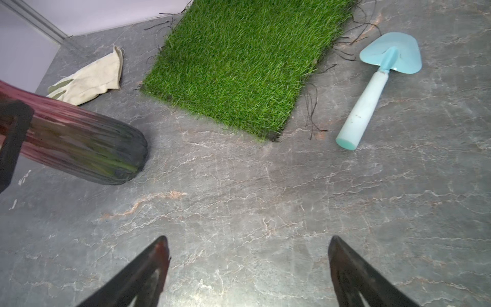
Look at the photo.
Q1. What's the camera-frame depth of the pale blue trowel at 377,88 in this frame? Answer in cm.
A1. 22.1 cm

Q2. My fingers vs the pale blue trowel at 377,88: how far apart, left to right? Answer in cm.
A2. right by 16.7 cm

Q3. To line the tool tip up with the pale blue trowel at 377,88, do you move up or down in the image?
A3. up

